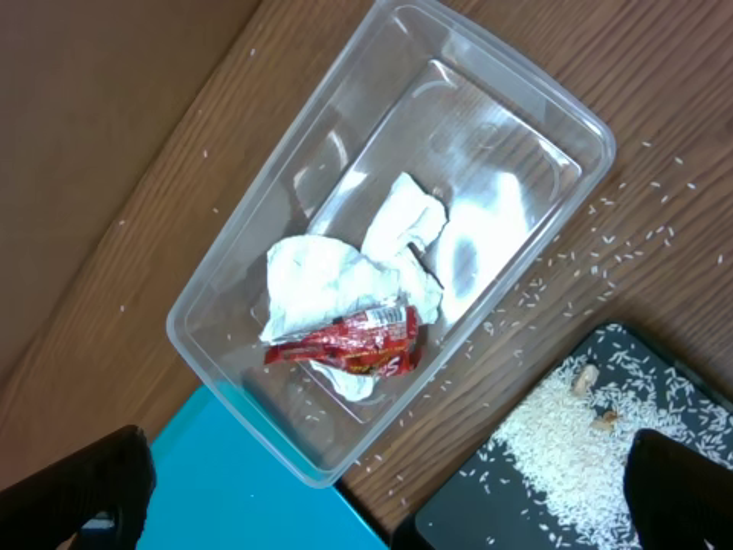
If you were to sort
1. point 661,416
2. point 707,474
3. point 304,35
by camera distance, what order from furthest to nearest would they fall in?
point 304,35 → point 661,416 → point 707,474

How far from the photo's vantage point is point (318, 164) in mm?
424

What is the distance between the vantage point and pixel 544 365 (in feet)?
1.287

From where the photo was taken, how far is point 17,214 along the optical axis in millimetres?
456

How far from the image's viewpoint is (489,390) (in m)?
0.409

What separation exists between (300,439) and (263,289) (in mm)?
148

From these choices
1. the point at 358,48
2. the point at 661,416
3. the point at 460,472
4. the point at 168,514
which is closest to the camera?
the point at 358,48

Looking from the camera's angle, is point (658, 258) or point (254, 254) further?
point (254, 254)

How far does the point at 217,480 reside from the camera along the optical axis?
51.4cm

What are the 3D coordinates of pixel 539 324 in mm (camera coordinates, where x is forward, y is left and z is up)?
(392, -139, -40)

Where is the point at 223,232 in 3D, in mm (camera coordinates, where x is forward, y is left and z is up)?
(380, 108, 32)

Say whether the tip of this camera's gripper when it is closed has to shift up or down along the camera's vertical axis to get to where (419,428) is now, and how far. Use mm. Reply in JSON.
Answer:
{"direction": "down", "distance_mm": 100}

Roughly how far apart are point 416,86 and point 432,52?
30 mm

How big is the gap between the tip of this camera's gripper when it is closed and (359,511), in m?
0.409

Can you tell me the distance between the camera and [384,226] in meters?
0.416

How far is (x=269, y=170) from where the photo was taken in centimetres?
36.6

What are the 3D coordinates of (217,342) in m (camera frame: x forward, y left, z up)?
(0.431, 0.127, -0.058)

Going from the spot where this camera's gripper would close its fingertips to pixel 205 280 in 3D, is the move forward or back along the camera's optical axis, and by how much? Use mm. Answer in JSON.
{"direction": "forward", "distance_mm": 293}

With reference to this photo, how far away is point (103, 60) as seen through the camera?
403 mm

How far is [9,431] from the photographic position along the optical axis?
63.4 centimetres

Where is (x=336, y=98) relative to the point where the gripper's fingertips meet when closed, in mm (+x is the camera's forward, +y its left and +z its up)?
(259, 25, 161)

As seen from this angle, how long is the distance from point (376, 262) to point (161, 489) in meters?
0.358

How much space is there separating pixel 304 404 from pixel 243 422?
0.097 m

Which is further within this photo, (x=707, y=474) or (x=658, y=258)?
(x=658, y=258)

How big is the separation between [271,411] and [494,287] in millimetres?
249

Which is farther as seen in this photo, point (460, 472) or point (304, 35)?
point (304, 35)

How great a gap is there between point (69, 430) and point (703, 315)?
26.09 inches
